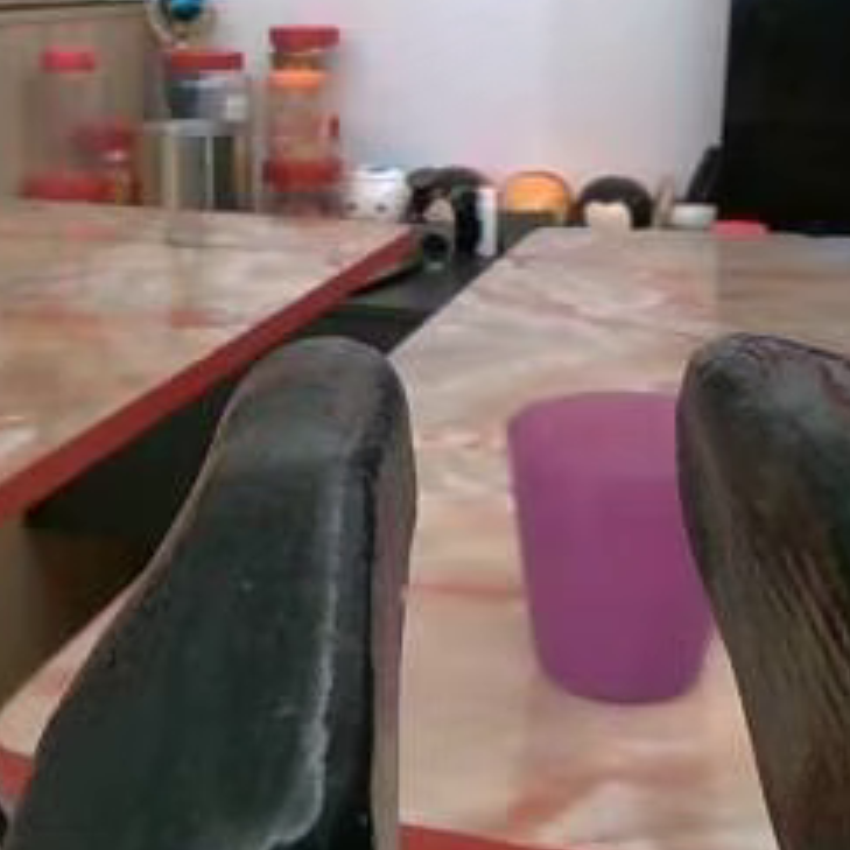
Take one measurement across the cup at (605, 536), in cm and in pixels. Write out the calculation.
Physical size ≈ 9.6 cm
Endpoints: (583, 397), (633, 701)
Size in pixels = √((633 − 583)² + (701 − 397)²) = 308 px
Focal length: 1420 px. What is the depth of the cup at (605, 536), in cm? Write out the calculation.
Depth = focal length × physical size ÷ size in pixels = 1420 × 9.6 ÷ 308 = 44.3 cm
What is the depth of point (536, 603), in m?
0.444
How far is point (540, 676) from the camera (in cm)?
45.4
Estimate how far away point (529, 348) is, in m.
0.845
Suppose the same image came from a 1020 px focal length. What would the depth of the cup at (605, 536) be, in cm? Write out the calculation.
Depth = focal length × physical size ÷ size in pixels = 1020 × 9.6 ÷ 308 = 31.8 cm
